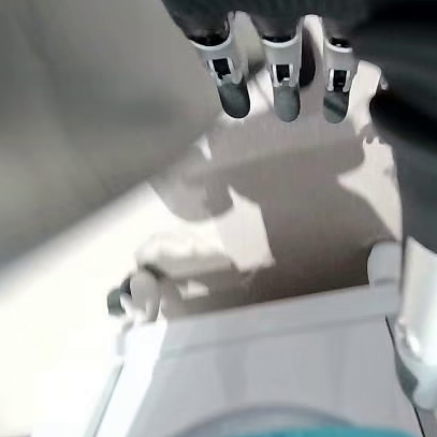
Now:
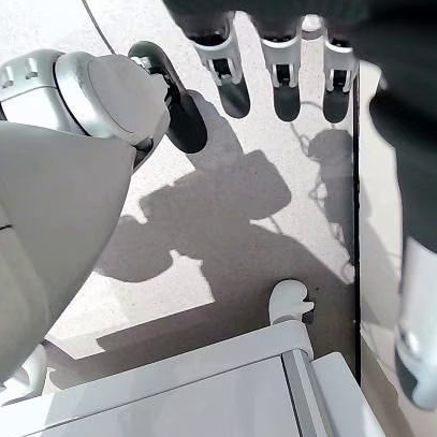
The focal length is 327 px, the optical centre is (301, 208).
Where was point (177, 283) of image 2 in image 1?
[274, 234]
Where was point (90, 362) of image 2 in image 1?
[196, 297]
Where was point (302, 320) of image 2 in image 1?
hidden
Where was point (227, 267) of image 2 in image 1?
[324, 222]
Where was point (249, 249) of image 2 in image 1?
[349, 204]
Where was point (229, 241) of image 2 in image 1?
[328, 193]
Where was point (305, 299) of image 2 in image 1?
hidden
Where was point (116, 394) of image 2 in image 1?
[222, 327]
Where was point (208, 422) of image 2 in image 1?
[310, 367]
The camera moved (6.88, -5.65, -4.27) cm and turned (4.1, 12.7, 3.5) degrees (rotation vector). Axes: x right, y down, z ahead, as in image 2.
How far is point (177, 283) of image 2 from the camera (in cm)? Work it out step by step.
Same point in image 1: (274, 234)
Lens distortion: small
Corrected for the turn = (274, 234) rotated by (-4.1, -12.7, -3.5) degrees = (200, 263)
Shift in x = 200 - 177 = 23 px
Pixels from centre = 200 - 301 = -101 px
Depth = (focal length * move right - pixels from centre * move ahead) / shift = (327 * 6.88 - (-101) * (-4.27)) / 23 = (2249.76 - 431.27) / 23 = 1818.49 / 23 = 79.1 cm
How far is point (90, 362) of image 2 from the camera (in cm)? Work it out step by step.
Same point in image 1: (196, 297)
Lens distortion: too large to triangulate
Depth by eye: about 82.7 cm
